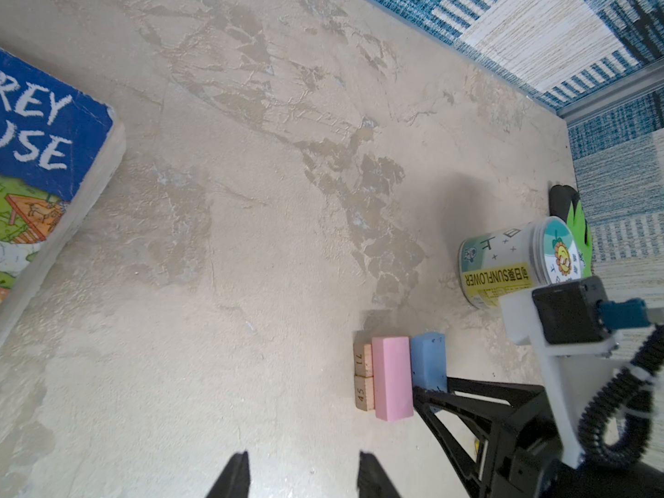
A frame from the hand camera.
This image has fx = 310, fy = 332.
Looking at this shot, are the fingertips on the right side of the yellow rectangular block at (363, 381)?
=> No.
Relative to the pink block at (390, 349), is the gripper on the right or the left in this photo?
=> left
